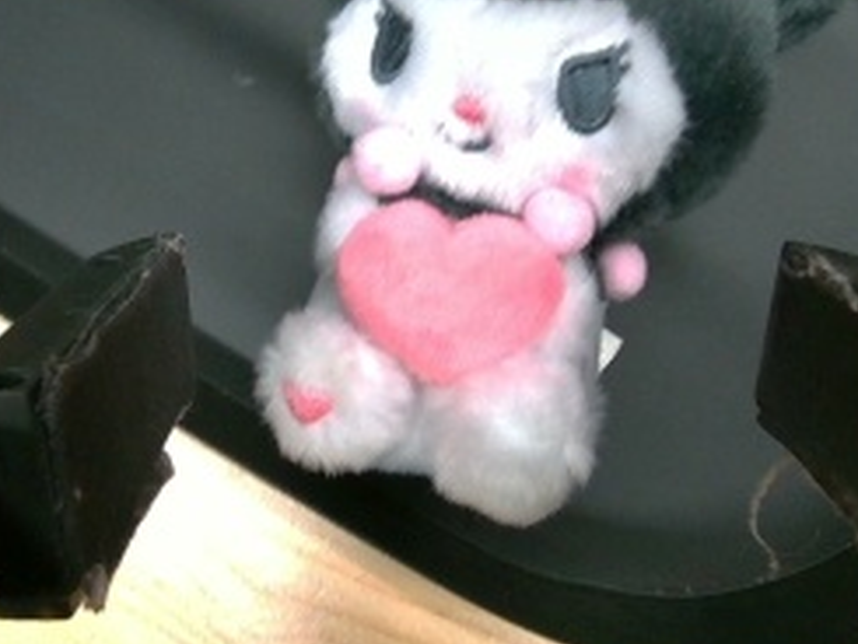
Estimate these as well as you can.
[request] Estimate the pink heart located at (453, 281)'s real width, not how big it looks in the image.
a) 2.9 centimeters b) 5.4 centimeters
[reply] a
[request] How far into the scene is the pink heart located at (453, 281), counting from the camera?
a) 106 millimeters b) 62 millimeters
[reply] a
